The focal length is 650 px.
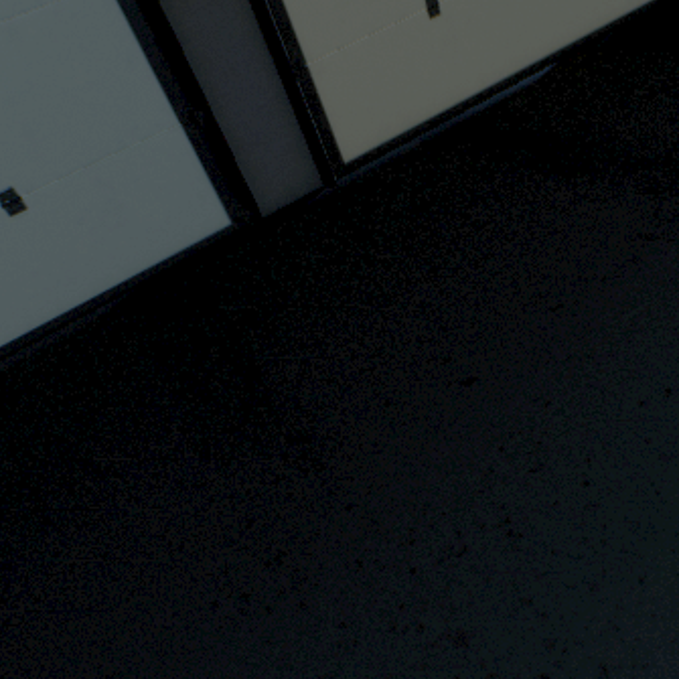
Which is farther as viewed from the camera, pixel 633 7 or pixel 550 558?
pixel 633 7

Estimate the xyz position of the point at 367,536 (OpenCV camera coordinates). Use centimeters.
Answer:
(7, 42, 137)

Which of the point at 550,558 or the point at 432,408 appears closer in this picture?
the point at 550,558

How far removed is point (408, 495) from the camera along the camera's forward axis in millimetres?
1410

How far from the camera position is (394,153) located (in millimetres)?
3138

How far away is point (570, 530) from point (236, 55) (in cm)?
233

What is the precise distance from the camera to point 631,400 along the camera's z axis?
1.38 m

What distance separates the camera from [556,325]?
5.50 ft

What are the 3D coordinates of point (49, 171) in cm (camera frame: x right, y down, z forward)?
(-105, -62, 259)

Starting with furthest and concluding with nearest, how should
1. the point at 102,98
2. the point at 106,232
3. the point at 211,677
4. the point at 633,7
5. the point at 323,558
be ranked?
the point at 633,7 > the point at 106,232 > the point at 102,98 > the point at 323,558 > the point at 211,677

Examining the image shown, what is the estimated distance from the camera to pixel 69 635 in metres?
1.47

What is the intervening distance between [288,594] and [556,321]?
96 centimetres

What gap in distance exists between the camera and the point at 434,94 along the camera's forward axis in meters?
3.16

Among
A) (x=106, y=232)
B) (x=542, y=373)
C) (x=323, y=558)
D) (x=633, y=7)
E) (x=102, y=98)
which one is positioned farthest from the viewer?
(x=633, y=7)

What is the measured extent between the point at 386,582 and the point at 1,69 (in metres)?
2.20

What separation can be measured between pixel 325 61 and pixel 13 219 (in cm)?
141

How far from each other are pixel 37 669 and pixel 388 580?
76cm

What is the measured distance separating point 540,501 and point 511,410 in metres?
0.28

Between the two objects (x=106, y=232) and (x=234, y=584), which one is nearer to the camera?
(x=234, y=584)

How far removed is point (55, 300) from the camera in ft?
9.10

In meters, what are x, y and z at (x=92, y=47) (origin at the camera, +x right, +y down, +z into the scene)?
(-0.87, -1.05, 2.50)

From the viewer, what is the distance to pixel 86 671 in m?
1.37

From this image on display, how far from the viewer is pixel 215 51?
2702 mm
